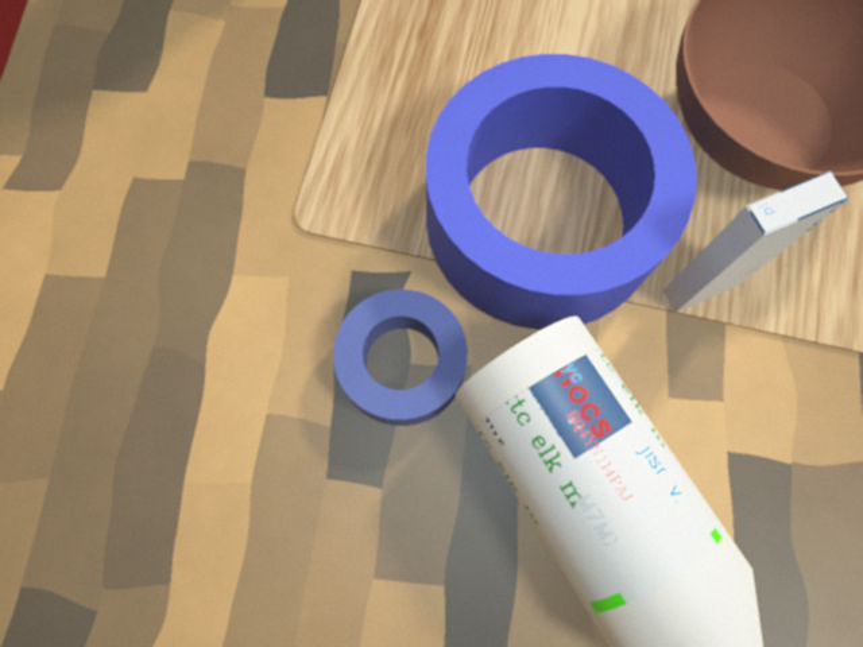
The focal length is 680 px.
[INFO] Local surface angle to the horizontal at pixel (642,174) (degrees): 90 deg
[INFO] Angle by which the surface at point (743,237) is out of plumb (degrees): 0 deg
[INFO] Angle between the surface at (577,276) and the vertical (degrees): 90 deg
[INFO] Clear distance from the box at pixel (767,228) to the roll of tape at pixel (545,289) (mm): 10 millimeters
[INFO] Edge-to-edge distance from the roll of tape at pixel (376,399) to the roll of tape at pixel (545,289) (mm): 12 millimeters
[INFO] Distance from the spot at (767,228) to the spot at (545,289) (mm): 78 millimeters
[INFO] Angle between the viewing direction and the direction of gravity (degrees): 17 deg
